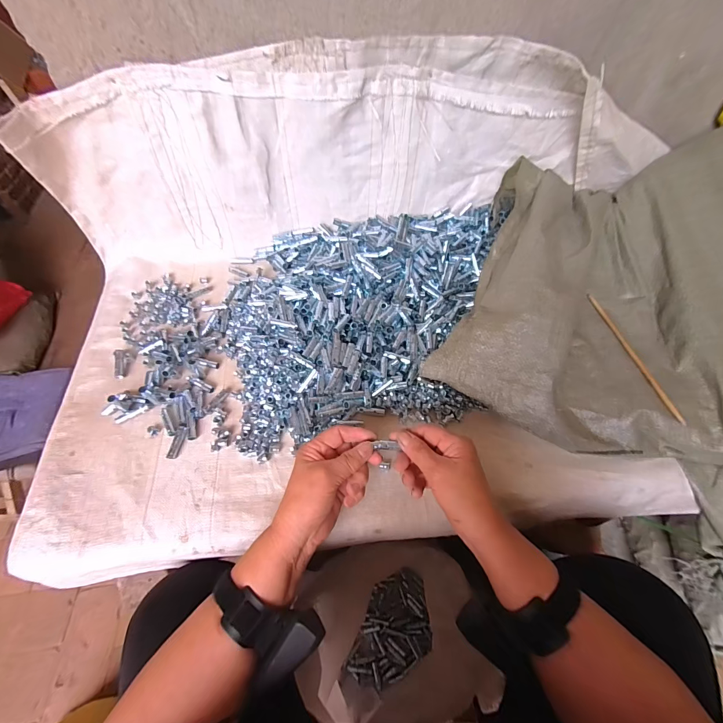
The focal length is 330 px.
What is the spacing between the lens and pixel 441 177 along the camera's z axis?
1.916 ft

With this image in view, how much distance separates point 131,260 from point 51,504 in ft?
1.465

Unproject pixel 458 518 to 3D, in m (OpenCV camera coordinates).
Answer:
(0.092, 0.149, 0.312)

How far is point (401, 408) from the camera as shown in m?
0.474

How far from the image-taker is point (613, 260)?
530mm

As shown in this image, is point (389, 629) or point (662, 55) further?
point (389, 629)

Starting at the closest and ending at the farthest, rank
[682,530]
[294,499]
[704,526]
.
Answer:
[294,499] → [704,526] → [682,530]

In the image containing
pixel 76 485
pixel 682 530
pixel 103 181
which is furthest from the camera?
pixel 682 530

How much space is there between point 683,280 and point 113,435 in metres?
0.832

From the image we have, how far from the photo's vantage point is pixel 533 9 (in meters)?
0.418

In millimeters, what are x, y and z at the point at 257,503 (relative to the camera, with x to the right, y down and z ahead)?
(-130, 178, 411)

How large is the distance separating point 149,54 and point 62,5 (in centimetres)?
8.8

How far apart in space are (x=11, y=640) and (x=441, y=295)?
1.199 metres

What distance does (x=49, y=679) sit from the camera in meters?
0.700

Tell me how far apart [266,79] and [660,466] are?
73.6 centimetres

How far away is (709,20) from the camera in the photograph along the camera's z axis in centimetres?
44.3

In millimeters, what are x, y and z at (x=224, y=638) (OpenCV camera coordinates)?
(-120, 242, 287)

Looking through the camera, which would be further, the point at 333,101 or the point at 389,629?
the point at 389,629

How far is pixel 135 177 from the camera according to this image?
1.756 feet

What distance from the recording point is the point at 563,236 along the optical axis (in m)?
0.520

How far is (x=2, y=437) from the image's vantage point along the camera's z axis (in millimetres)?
712

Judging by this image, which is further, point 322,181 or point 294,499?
point 322,181

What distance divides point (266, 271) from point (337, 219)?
169 millimetres
